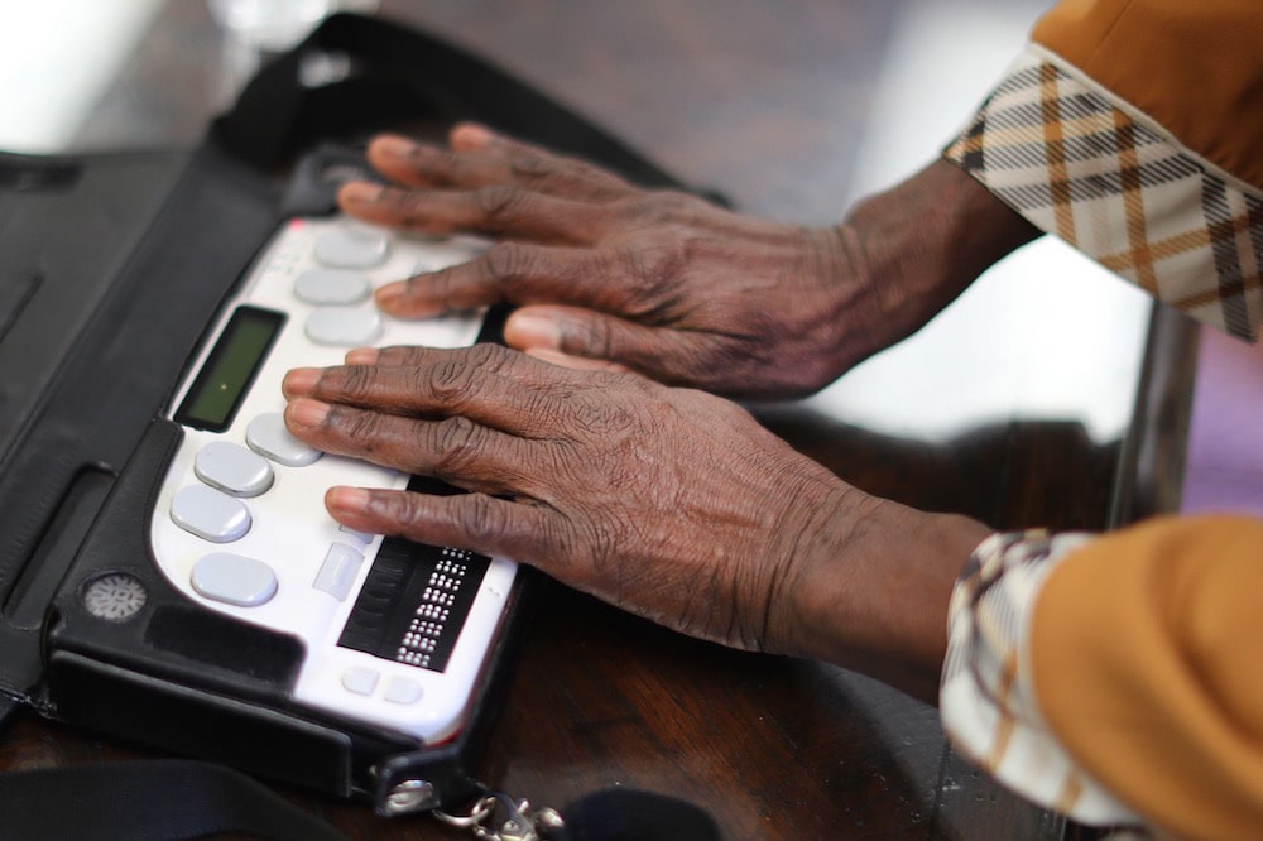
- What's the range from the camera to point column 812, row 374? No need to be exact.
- About 73 centimeters.
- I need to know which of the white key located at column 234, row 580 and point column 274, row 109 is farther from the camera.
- Point column 274, row 109.
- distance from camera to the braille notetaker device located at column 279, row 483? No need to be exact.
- About 64 centimeters.
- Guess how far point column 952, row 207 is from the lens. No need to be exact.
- About 73 centimeters.
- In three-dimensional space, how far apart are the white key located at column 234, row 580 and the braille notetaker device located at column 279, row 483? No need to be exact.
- About 5 centimeters.
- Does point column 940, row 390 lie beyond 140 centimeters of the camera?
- No.
